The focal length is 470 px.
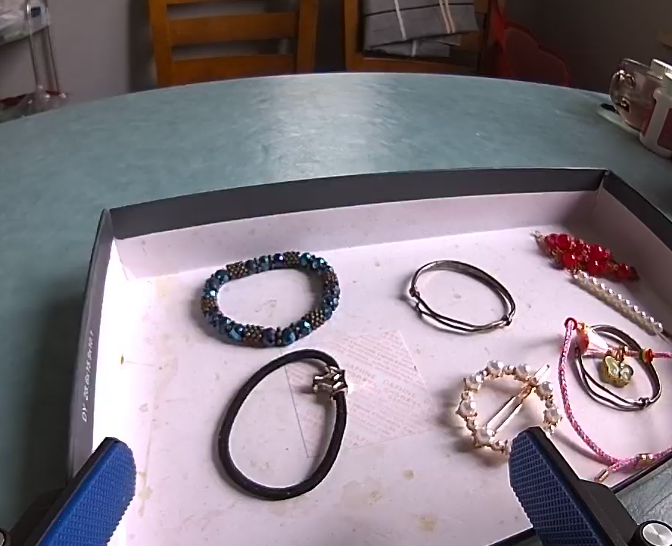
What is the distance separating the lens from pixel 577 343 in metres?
0.193

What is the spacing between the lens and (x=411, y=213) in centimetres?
24.1

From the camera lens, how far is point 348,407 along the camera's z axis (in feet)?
0.537

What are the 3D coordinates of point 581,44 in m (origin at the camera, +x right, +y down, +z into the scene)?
(0.688, -0.656, 1.069)

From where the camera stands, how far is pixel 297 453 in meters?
0.148

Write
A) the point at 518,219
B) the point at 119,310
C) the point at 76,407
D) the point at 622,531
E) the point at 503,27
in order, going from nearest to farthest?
1. the point at 622,531
2. the point at 76,407
3. the point at 119,310
4. the point at 518,219
5. the point at 503,27

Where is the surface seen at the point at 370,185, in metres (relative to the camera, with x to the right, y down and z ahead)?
(0.017, -0.043, 0.225)

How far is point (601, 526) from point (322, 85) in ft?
1.599

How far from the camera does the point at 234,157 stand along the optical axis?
0.329 metres

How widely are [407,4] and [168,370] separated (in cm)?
108.6

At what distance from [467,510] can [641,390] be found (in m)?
0.107

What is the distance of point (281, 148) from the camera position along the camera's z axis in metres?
0.343

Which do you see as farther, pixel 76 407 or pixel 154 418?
pixel 154 418

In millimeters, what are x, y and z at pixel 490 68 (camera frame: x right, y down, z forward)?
(402, -538, 1089)

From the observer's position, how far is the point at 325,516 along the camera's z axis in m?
0.131

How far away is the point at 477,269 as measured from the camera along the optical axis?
228 mm

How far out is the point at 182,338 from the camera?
0.611ft

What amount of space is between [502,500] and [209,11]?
119.7 cm

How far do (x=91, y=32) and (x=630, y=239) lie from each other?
1255 millimetres

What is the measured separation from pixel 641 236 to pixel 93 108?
0.506 m

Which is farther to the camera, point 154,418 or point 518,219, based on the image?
point 518,219

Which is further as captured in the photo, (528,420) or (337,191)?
(337,191)

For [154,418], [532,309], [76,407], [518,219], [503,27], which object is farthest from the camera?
[503,27]
